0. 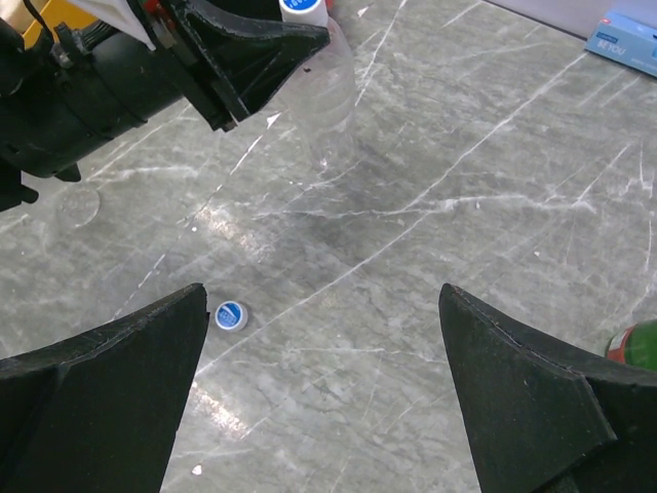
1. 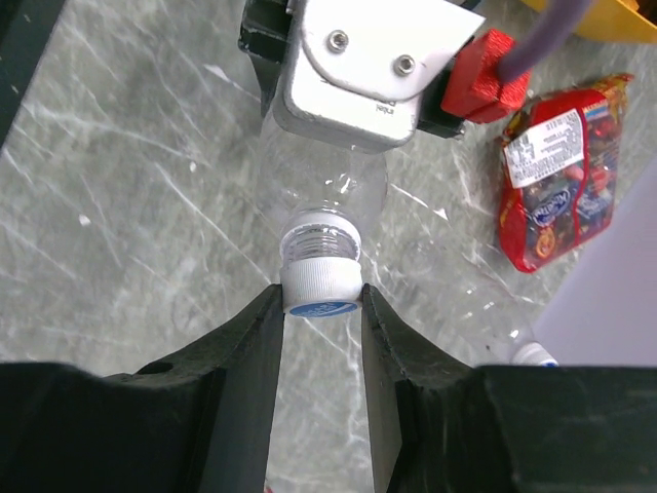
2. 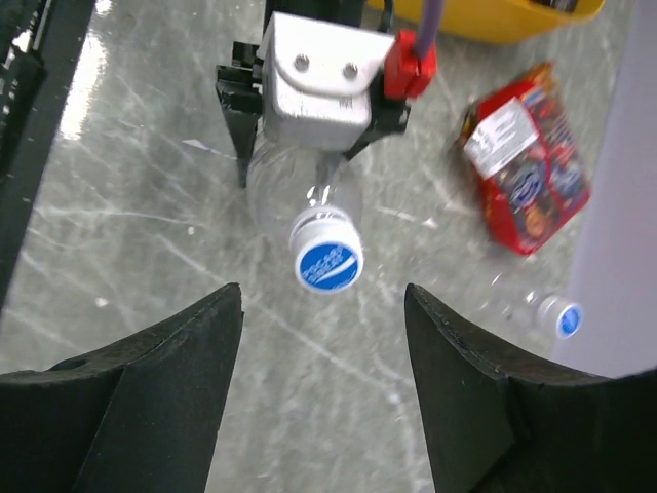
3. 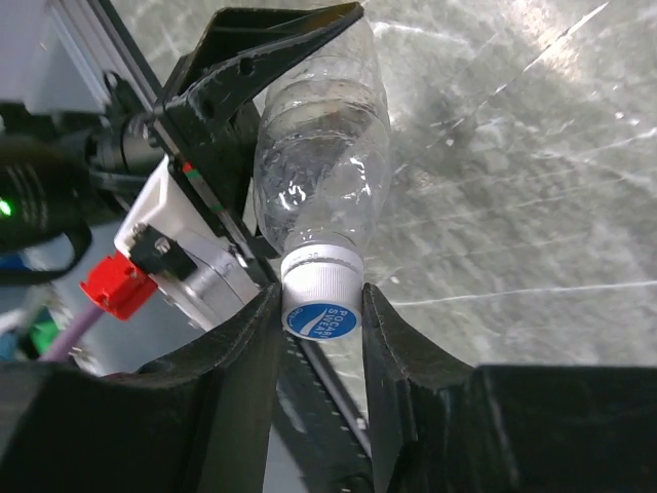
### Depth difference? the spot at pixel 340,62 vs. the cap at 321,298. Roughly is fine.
76 mm

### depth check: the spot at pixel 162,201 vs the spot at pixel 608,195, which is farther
the spot at pixel 608,195

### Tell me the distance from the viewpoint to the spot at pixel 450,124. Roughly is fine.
346 mm

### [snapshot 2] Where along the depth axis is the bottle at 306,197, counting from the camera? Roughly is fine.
196 mm

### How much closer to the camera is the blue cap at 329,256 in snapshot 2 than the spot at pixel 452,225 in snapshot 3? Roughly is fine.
198 mm

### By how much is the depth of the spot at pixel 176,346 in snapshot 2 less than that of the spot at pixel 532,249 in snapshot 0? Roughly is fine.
320 mm

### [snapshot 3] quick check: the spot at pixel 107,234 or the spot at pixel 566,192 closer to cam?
the spot at pixel 566,192

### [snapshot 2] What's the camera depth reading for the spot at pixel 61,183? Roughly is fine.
362 mm

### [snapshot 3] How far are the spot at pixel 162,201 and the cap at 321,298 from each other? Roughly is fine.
89 mm

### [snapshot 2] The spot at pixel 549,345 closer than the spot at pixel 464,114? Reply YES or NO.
NO

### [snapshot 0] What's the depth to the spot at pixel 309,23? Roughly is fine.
270 mm

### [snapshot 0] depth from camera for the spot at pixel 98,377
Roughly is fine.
83 mm

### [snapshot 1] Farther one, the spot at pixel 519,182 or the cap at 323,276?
the spot at pixel 519,182

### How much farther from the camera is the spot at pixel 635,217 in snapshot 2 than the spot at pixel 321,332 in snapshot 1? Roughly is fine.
88 mm

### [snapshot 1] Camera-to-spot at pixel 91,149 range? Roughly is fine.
342 mm

